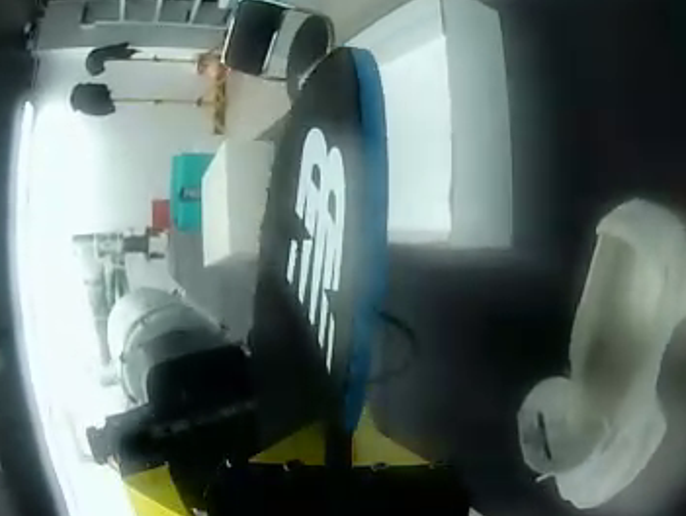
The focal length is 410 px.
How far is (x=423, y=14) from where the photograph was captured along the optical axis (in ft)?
1.31

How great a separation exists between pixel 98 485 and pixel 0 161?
4.01 m

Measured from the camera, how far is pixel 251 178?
105.6 centimetres

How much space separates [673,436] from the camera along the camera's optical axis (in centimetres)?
25.7

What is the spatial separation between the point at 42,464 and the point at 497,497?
5462mm

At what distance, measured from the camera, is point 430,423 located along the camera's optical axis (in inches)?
22.34

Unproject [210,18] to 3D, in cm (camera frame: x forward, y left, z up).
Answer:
(408.4, 155.7, 281.8)

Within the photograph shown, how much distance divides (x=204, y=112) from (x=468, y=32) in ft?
14.73

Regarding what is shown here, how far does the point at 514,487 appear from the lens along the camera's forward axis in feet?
1.39

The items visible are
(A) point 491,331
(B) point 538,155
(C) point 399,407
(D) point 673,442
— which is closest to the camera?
(D) point 673,442

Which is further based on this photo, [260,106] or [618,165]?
[260,106]

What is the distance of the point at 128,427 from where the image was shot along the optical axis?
0.595 ft

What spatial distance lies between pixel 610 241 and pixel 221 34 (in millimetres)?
5102

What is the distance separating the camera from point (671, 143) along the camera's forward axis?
10.36 inches

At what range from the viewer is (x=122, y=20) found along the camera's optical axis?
12.091 feet

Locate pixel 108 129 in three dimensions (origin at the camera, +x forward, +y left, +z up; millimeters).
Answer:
(3834, 2556, 1410)

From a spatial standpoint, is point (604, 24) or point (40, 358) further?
point (40, 358)

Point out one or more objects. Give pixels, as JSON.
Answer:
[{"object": "insole", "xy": [321, 247]}]
